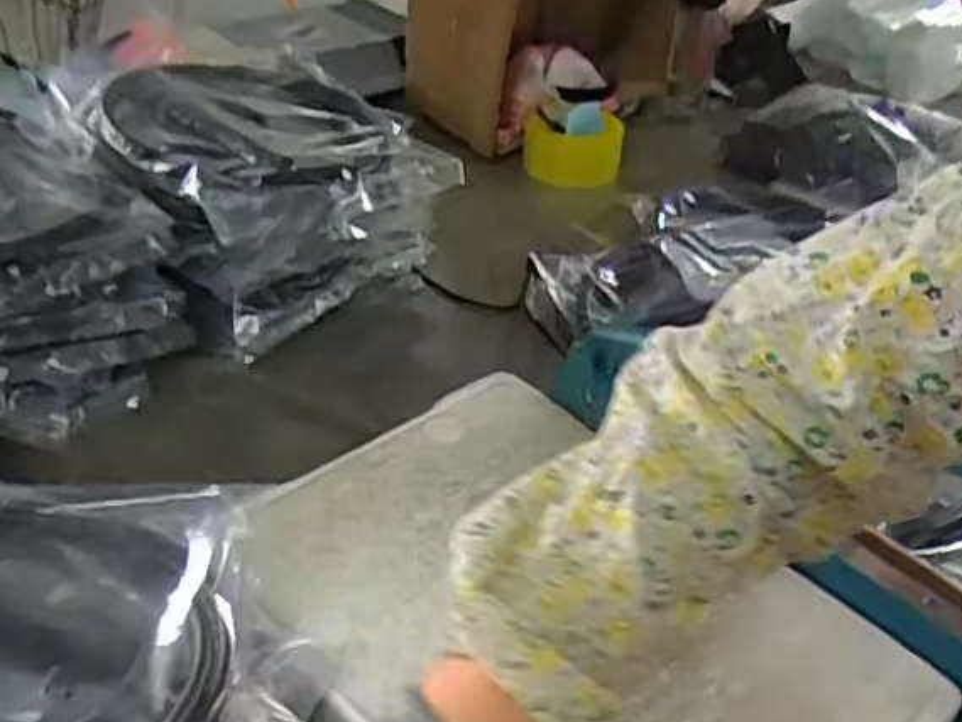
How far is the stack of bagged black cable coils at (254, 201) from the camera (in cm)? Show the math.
Opposite edges: (125, 69), (266, 354)
True size ≈ 29.5 cm
Size in pixels = √((266 − 125)² + (354 − 69)²) = 318 px
Focal length ≈ 970 px
Depth = focal length × true size / size in pixels = 970 × 29.5 / 318 = 90.0 cm
